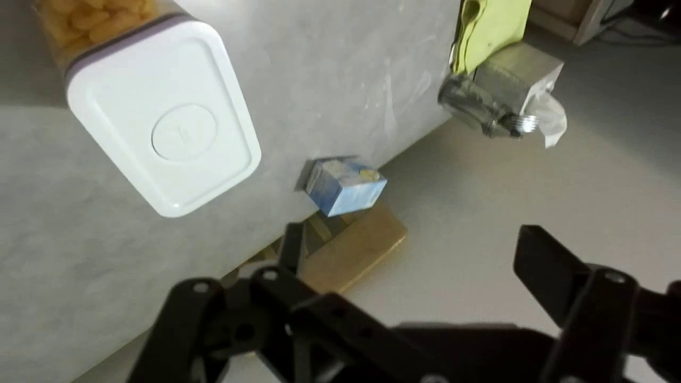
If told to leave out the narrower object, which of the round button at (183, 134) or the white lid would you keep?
The white lid.
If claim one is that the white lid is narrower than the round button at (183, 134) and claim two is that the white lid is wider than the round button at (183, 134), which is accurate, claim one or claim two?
Claim two.
